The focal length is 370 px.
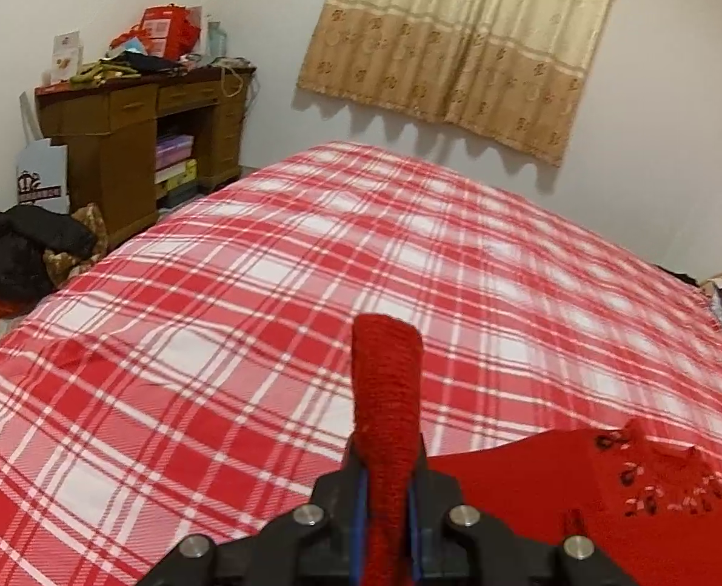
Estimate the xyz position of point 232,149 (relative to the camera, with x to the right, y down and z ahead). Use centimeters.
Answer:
(-78.8, -90.1, 207.3)

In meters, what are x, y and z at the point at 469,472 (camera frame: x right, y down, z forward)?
(0.095, 0.157, 0.289)

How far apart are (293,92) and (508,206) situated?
1.581m

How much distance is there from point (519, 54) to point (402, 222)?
1.565 meters

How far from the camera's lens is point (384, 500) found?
8.6cm

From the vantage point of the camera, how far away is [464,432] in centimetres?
33.0

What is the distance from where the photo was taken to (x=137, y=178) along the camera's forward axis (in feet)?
4.532

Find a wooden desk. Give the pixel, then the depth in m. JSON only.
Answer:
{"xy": [143, 136], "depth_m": 1.303}

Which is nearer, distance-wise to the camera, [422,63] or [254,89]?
[422,63]

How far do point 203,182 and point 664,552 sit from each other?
7.825ft

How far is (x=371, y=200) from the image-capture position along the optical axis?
2.521 feet

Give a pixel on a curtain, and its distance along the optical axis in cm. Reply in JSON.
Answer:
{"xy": [458, 39], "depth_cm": 153.5}

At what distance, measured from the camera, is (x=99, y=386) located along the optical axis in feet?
0.870

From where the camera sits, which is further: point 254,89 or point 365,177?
point 254,89

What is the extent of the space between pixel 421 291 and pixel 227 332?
0.895 feet

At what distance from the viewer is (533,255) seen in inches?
29.60

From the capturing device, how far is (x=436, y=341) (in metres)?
0.433

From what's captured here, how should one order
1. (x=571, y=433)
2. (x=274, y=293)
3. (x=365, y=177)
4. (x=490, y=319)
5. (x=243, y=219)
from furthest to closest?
(x=365, y=177) > (x=243, y=219) > (x=490, y=319) > (x=274, y=293) > (x=571, y=433)

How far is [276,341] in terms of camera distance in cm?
36.8
